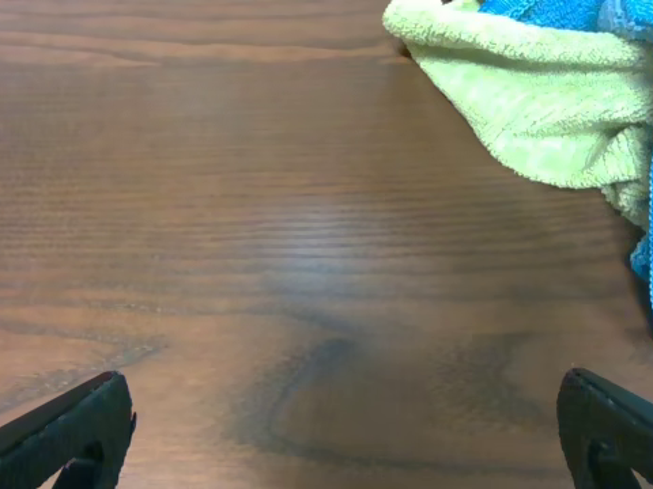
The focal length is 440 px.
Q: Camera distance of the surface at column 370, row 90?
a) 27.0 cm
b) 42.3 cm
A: a
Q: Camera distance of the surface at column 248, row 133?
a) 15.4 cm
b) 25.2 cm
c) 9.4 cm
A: b
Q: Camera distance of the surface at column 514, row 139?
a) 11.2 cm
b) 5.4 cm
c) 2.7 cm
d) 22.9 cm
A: d
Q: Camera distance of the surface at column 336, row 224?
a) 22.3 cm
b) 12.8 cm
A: a
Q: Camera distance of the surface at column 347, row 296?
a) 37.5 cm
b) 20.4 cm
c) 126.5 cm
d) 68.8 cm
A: b
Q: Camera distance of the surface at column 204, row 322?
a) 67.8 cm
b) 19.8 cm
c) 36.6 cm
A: b
